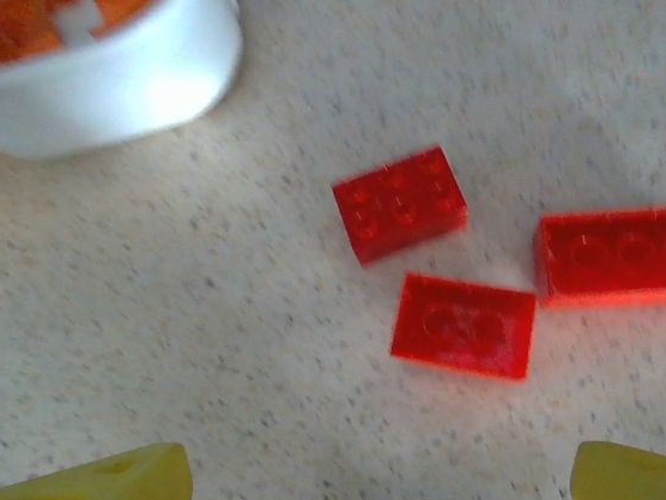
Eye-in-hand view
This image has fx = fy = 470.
- wrist image vertical delta from the gripper's centerline to the red lego brick at x=407, y=203: Up: 2.2 centimetres
- the red lego brick at x=407, y=203 left-right offset relative to the gripper: Right: 1.2 centimetres
- remaining stroke from fingertips to the red lego brick at x=407, y=203: 11.1 centimetres
